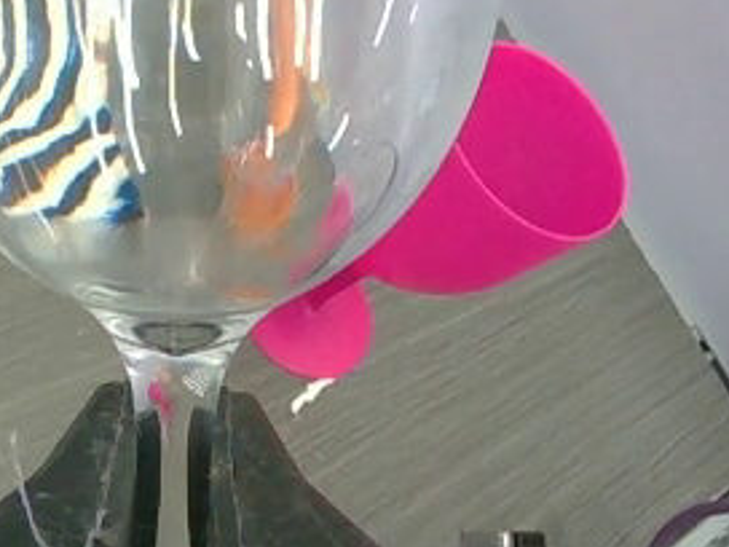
**Pick the farther one: the spot at pixel column 381, row 465 or the spot at pixel column 57, row 197.**
The spot at pixel column 381, row 465.

**Find how much deeper the spot at pixel column 422, row 341 is than the spot at pixel column 22, row 17 in this image. Round it.**
About 46 cm.

**Which has the larger depth value, the spot at pixel column 599, row 199 or the spot at pixel column 609, row 398?**
The spot at pixel column 609, row 398.

**The spot at pixel column 381, row 465 and the spot at pixel column 57, row 197: distance? Round it.**
About 42 cm.

